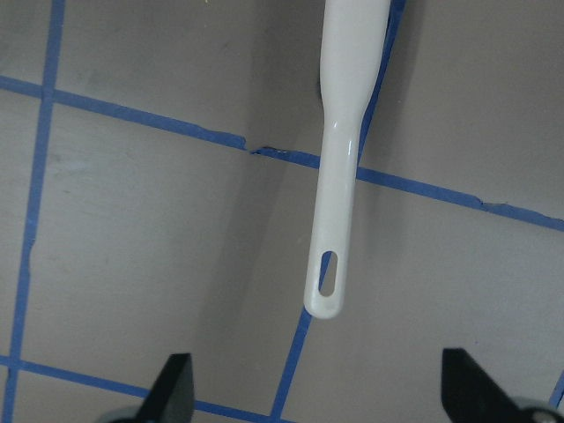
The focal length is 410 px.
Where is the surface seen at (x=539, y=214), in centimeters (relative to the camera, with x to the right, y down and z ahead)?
(20.4, 0.1, 32.4)

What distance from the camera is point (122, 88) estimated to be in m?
0.307

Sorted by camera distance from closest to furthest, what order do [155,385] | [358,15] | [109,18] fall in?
1. [155,385]
2. [358,15]
3. [109,18]

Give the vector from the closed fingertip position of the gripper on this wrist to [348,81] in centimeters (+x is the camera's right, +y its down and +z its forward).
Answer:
(2.8, -13.9, 9.1)

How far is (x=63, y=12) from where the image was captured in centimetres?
29.5

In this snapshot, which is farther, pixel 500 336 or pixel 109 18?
pixel 500 336

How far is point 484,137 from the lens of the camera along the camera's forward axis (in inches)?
12.24

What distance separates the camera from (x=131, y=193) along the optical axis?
0.325 m

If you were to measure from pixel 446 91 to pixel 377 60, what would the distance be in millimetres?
80

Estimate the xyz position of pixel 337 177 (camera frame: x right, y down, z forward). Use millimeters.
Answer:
(33, -22, 250)

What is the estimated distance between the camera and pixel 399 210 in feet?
1.069

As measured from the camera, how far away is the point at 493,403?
0.363 feet

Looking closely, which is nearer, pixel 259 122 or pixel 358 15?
pixel 358 15

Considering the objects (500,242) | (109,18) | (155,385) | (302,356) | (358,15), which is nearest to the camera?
(155,385)

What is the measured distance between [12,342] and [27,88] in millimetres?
219

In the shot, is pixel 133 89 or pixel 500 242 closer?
pixel 133 89

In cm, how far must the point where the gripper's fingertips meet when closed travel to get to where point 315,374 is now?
22.0

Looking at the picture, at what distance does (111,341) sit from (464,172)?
32.7 centimetres

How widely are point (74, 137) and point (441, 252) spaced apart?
0.998 ft

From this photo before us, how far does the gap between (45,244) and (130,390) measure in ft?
0.493

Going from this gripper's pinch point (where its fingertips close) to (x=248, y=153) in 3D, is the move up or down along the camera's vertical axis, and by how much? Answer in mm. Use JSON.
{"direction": "up", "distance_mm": 104}

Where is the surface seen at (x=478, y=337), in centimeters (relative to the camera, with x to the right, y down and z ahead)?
(16.8, 10.7, 35.1)

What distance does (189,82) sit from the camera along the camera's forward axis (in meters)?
0.305

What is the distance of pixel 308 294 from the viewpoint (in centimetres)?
25.0

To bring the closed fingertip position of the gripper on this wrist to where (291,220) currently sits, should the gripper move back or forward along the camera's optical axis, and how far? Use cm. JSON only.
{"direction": "forward", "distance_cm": 16.9}

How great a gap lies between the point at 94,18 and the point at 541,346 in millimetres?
446

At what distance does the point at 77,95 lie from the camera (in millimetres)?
308
